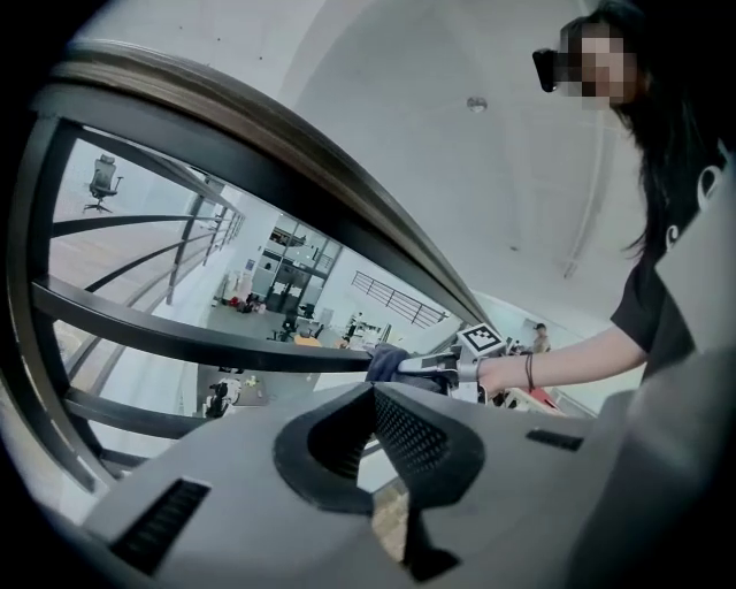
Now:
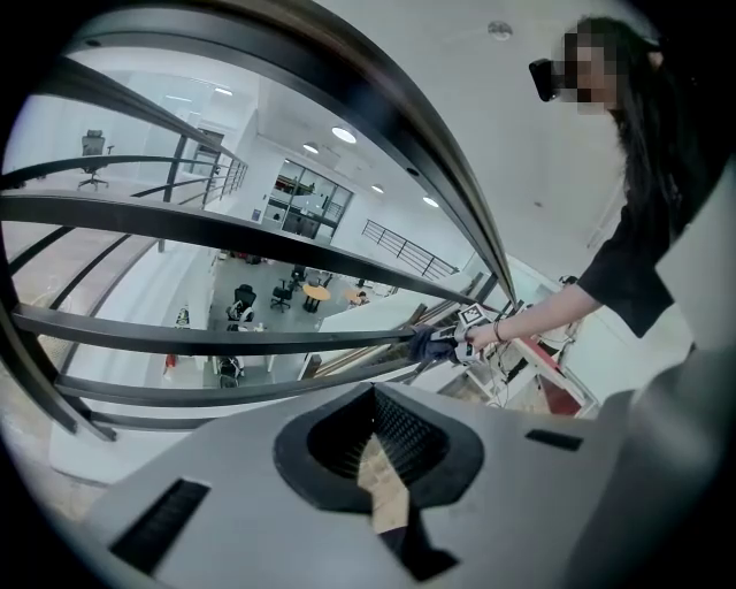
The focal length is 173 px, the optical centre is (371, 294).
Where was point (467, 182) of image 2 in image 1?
[463, 298]
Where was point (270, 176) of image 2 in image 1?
[266, 228]
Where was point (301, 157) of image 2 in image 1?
hidden
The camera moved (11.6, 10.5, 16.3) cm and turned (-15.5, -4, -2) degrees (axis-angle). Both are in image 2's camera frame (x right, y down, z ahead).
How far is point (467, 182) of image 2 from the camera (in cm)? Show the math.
Same point in image 1: (463, 298)
Lens distortion: too large to triangulate
Depth by eye: about 26.2 cm
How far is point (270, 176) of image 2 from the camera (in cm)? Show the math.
Same point in image 1: (266, 228)
Lens distortion: too large to triangulate
Depth by eye: about 551.6 cm
